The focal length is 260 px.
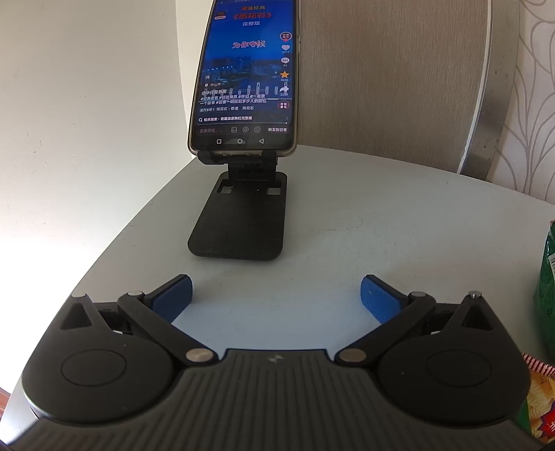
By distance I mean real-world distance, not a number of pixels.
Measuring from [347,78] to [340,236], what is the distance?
0.857 ft

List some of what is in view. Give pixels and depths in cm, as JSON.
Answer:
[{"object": "lit phone", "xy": [246, 76], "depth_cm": 17.0}, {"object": "black stand", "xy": [239, 222], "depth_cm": 19.4}]

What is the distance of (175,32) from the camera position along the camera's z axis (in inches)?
14.92

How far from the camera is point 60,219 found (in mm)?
265

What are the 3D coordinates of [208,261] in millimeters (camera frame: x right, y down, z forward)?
(-47, 30, 174)

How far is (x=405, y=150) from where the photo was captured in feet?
1.194

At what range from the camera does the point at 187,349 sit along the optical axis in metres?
0.061

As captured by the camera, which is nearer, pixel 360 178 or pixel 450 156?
pixel 360 178

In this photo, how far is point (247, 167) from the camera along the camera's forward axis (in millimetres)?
234

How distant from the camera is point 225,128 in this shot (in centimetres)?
17.1

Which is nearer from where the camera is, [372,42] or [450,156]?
[372,42]

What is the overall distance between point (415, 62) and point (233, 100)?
285 millimetres

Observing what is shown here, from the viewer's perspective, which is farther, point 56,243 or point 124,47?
point 124,47

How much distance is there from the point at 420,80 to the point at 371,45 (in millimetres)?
85

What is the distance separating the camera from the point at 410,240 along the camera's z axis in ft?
0.617

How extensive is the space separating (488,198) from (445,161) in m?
0.128

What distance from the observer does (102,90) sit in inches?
11.09

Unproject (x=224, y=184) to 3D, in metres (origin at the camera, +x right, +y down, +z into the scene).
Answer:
(-0.050, -0.032, 0.245)
